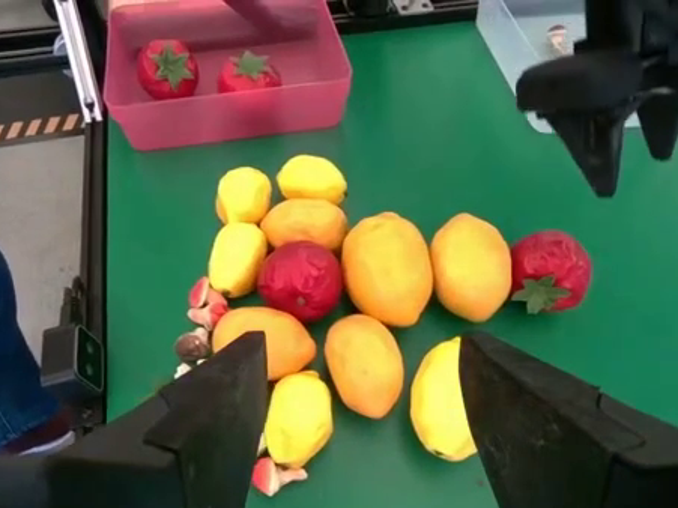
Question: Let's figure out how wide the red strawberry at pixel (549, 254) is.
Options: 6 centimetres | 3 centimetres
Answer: 6 centimetres

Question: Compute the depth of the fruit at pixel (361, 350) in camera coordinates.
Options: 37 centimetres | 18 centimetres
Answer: 37 centimetres

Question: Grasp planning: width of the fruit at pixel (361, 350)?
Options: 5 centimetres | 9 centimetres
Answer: 5 centimetres

